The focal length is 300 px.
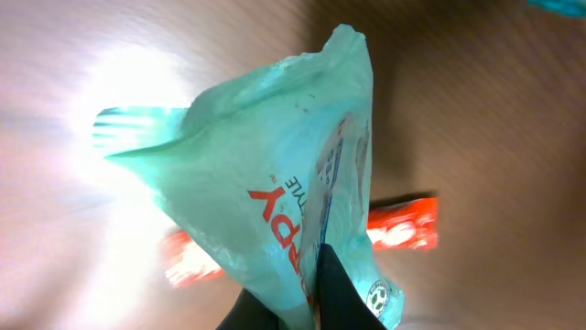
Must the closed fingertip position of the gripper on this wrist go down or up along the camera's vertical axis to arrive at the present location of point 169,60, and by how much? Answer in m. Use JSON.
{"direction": "up", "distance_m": 0.076}

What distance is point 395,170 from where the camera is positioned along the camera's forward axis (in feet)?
0.522

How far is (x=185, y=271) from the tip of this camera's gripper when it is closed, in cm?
10.8

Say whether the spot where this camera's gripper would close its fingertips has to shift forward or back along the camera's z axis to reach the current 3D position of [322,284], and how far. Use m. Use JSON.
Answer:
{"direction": "back", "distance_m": 0.025}

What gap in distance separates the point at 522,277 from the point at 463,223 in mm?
91

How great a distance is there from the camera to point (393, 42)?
126 millimetres

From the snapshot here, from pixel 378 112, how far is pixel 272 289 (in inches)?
4.02

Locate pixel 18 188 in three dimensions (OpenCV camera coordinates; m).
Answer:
(-0.128, 0.012, 0.138)

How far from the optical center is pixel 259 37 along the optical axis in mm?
119

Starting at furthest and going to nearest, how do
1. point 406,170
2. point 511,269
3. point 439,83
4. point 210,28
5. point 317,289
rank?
point 511,269
point 406,170
point 439,83
point 210,28
point 317,289

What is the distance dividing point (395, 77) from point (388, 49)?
0.043 ft

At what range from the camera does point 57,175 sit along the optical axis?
138 millimetres

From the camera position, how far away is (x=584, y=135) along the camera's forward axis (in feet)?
0.535

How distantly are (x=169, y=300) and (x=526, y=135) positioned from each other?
23.1 centimetres

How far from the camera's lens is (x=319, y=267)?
0.256 ft

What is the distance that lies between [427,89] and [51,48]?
0.157 metres

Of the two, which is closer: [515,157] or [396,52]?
[396,52]

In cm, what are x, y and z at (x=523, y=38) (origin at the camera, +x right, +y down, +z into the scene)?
(10.4, -5.6, 13.2)

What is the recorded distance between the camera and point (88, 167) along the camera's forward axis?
13.8 cm

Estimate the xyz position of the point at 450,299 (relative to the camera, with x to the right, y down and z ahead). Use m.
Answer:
(0.123, 0.104, 0.226)

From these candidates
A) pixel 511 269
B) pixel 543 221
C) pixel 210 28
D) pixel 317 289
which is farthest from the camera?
pixel 511 269

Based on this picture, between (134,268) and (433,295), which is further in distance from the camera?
(433,295)

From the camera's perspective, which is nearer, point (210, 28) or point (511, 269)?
point (210, 28)

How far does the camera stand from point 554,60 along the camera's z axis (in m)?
0.139

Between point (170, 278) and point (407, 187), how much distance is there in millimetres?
150

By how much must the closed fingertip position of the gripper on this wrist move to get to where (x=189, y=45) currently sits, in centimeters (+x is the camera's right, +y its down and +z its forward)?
(-4.0, -8.2, 2.3)

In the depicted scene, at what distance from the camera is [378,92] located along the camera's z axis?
0.136 m
